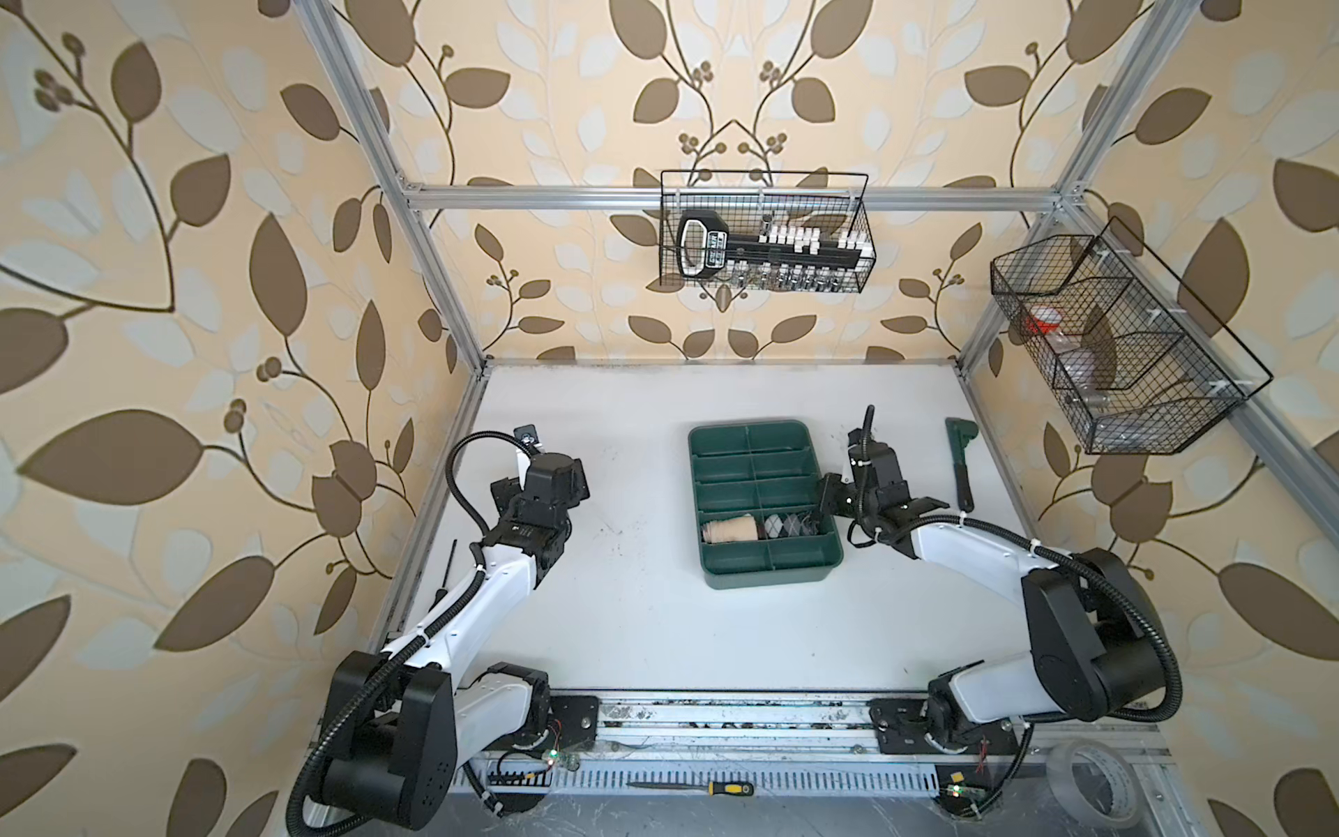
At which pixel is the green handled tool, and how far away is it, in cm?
(959, 432), 108.1 cm
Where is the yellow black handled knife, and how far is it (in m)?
(730, 787), 0.697 m
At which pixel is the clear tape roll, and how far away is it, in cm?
(1095, 783), 70.9 cm
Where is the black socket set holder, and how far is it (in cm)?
(706, 245), 84.9 cm
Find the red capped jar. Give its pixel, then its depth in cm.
(1044, 319), 82.0 cm
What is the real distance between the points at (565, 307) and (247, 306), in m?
0.583
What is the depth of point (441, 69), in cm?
80.0
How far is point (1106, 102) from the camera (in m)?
0.816
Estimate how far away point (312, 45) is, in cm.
74.6
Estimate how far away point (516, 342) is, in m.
1.223
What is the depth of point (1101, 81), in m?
0.804
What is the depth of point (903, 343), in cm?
121.2
